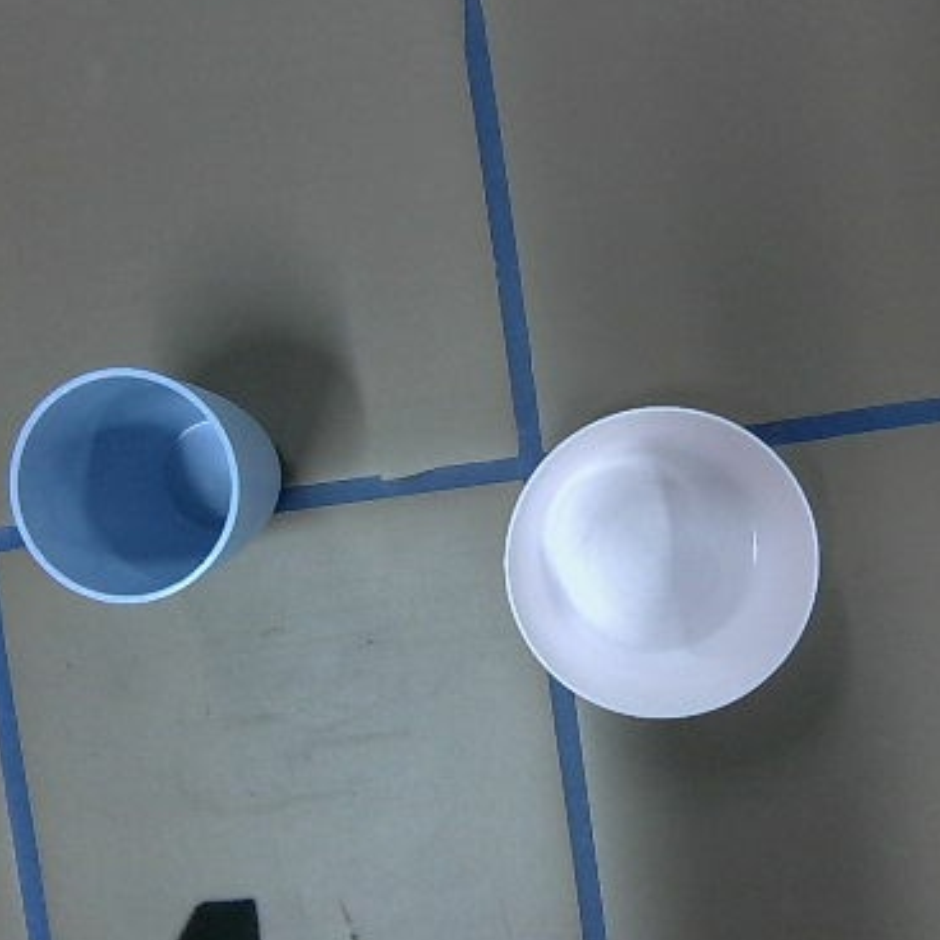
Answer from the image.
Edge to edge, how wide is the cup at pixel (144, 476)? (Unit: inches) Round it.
3 inches.

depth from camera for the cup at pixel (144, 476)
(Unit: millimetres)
489 millimetres.

